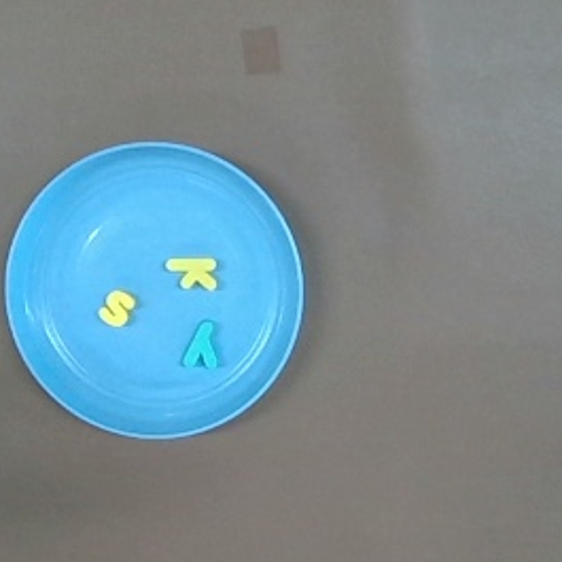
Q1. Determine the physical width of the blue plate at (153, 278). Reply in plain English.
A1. 0.197 m wide.

